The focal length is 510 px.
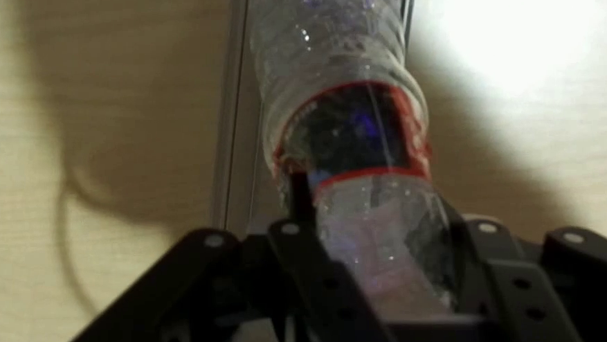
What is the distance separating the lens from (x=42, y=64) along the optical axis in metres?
0.31

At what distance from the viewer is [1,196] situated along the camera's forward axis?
32.7cm

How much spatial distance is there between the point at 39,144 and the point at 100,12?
94mm

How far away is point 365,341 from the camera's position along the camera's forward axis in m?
0.08

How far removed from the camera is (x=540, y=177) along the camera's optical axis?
0.27 metres

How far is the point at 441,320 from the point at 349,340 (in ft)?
0.09

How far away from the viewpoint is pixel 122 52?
300 mm

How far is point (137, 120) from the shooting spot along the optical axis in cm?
30.4

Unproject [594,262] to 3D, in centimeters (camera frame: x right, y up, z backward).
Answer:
(6.4, -2.0, -11.8)

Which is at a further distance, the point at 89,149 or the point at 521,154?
the point at 89,149

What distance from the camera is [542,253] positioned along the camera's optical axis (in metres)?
0.13

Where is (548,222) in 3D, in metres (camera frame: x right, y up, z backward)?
(0.126, -0.026, -0.272)

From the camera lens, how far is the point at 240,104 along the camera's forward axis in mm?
290

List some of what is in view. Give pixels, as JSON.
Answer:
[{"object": "bottle", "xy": [347, 127]}, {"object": "clear case", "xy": [240, 158]}]

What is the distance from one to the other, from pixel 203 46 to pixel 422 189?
7.20 inches

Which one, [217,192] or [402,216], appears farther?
[217,192]

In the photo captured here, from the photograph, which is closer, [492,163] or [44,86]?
[492,163]

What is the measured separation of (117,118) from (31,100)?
62 millimetres
